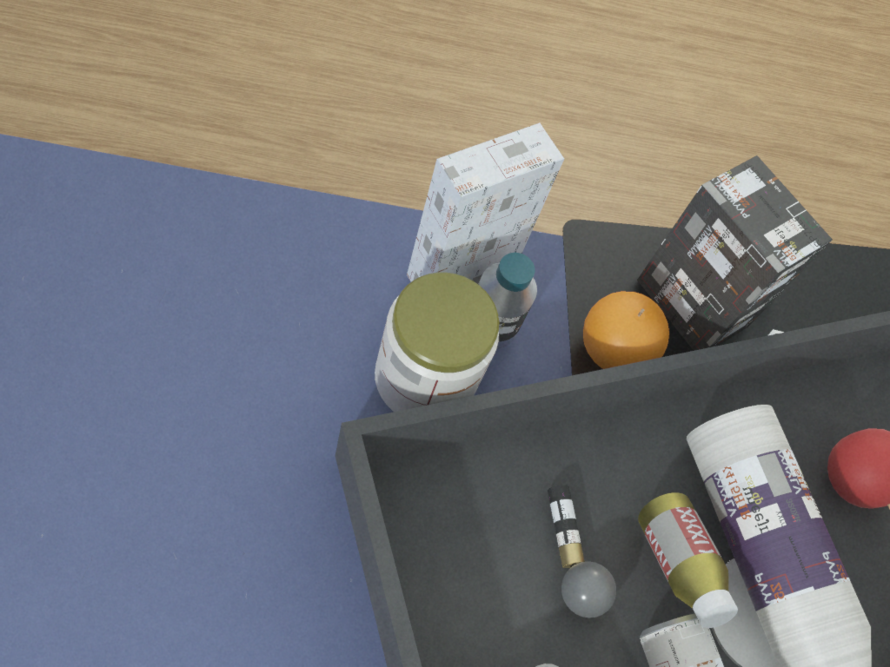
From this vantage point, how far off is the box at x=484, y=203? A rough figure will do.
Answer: The camera sees the box at x=484, y=203 at a depth of 758 millimetres.
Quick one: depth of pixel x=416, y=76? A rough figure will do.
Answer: Measured from the camera, pixel x=416, y=76 is 1834 millimetres away.
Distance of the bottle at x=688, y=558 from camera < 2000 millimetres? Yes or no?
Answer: Yes
